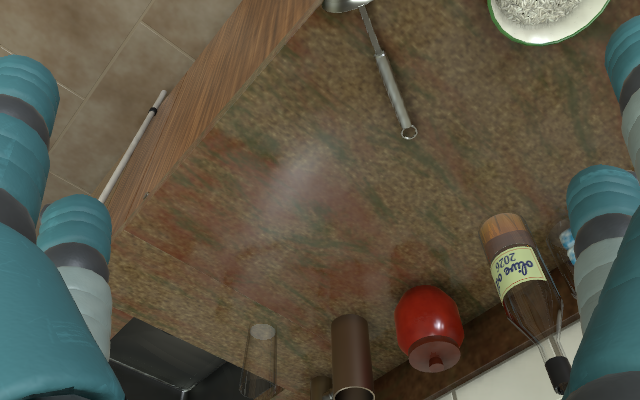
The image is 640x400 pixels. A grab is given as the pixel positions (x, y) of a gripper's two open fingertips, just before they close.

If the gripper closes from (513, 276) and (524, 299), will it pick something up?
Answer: No

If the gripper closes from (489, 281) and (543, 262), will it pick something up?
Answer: Yes

